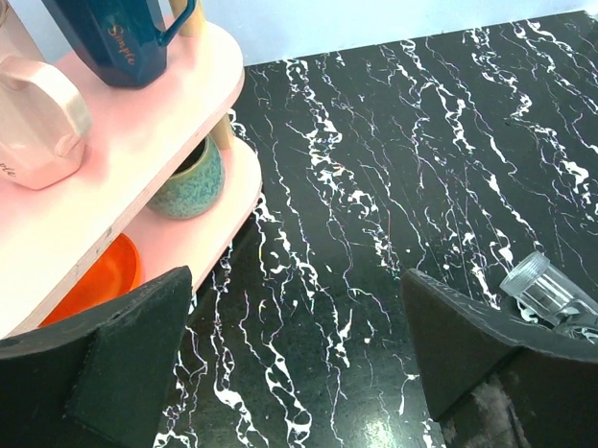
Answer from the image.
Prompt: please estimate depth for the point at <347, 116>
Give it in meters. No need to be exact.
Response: 0.59 m

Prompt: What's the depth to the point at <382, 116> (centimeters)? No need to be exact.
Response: 59 cm

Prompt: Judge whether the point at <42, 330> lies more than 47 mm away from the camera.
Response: Yes

